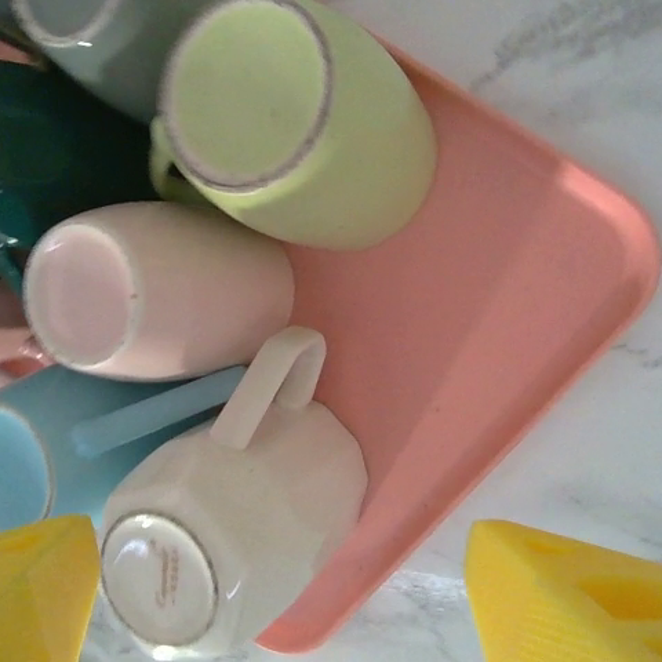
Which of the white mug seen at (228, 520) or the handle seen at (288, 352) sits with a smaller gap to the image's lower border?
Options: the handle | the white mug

the white mug

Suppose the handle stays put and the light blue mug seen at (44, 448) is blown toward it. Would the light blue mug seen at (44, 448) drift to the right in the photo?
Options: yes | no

yes

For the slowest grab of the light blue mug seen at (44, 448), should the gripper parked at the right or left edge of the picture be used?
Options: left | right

right

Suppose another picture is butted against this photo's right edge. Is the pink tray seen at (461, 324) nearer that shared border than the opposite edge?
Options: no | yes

yes

